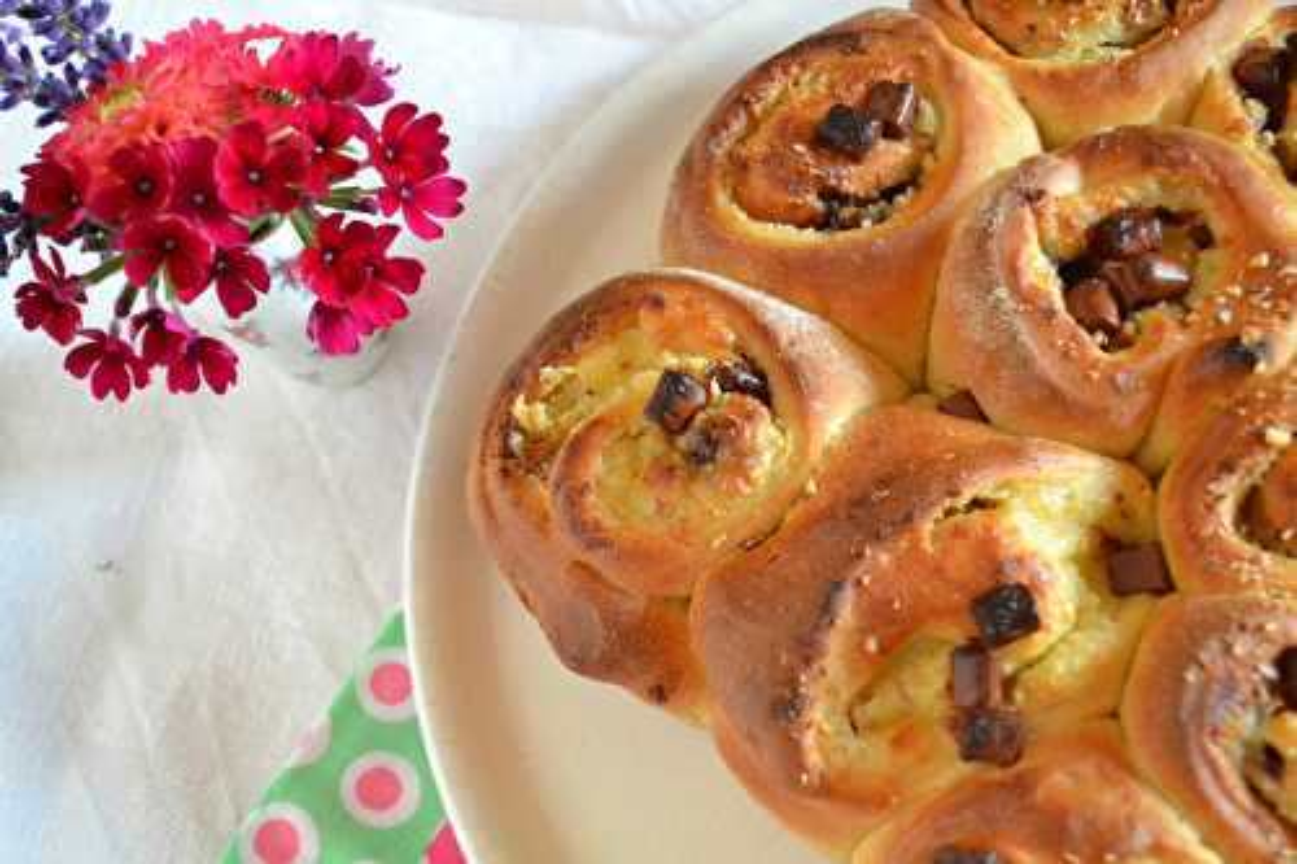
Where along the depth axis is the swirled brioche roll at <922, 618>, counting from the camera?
40.6 cm
